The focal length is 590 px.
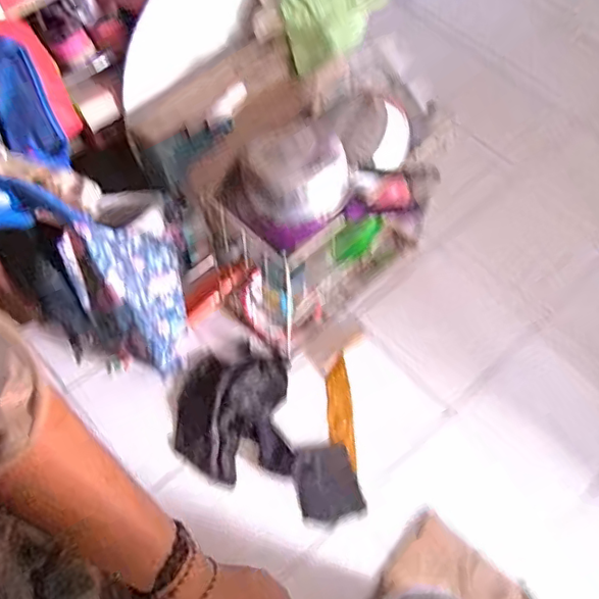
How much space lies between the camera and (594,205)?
1628 millimetres

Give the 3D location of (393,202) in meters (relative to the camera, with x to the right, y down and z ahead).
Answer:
(0.165, -0.172, 1.044)

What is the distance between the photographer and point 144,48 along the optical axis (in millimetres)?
1152

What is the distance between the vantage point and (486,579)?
1183 mm

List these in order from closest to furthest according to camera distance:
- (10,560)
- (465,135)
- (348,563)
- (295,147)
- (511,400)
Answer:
1. (10,560)
2. (295,147)
3. (348,563)
4. (511,400)
5. (465,135)

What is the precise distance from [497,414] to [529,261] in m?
0.44

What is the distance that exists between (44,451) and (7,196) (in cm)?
55.4

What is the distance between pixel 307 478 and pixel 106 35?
3.270 ft

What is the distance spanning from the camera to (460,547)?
119.5 centimetres

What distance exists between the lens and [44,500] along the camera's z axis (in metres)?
0.36

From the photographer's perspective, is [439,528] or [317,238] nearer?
[317,238]

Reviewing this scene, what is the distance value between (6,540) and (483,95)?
1668 mm

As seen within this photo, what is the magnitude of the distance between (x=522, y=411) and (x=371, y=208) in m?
0.61

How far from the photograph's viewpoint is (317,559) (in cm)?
119.7

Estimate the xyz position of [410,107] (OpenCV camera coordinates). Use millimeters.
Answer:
(207, -359, 1099)

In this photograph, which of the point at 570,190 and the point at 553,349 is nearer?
the point at 553,349

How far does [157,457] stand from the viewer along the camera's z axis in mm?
1246

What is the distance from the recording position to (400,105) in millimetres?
1067

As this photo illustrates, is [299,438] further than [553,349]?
No

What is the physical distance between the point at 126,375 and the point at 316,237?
0.58 metres

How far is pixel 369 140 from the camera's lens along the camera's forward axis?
1.03 m

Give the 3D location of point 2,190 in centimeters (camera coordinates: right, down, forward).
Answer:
(-39.4, -14.5, 76.5)

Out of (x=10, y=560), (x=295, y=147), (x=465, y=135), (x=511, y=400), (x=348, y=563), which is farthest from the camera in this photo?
(x=465, y=135)
